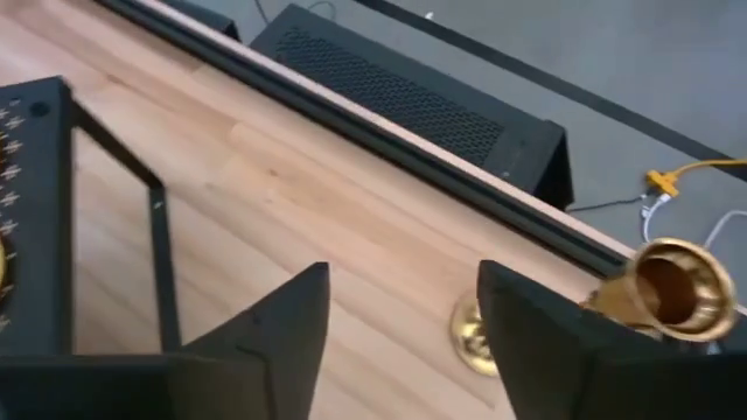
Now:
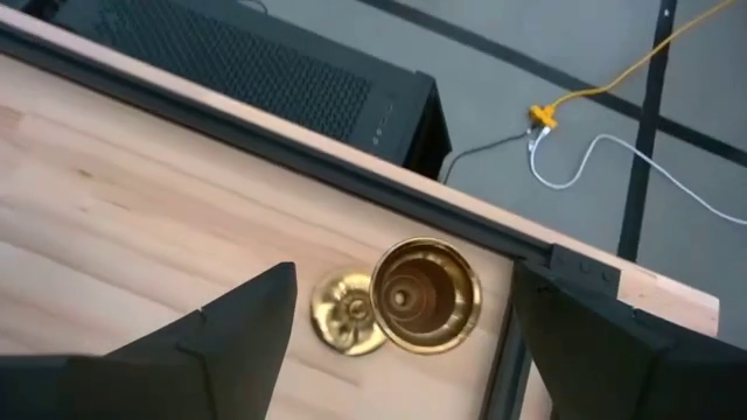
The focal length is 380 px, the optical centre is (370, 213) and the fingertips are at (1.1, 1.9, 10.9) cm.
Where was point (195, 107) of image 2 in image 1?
[374, 130]
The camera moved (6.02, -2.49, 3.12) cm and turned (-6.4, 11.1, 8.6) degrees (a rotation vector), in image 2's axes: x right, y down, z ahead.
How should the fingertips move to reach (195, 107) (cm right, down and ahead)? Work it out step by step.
Same point in image 1: (374, 130)
Lens distortion: small
With the camera's turn undone = (374, 130) rotated by (6.4, -11.1, -8.6) degrees = (282, 88)
Disparity in x = 282 - 195 = 87 px
Pixels from centre = 282 - 370 = -88 px
Depth = (focal length * move right - pixels from centre * move ahead) / disparity = (380 * 6.02 - (-88) * 3.12) / 87 = (2287.6 - (-274.56)) / 87 = 2562.16 / 87 = 29.5 cm
Right of the camera ~ -13.7 cm
Down from the camera ~ -8.2 cm
Offset = (right, down, depth) - fingertips = (-13.7, -8.2, 29.5) - (1.1, 1.9, 10.9) = (-14.8, -10.1, 18.6) cm
Between the fingers? no
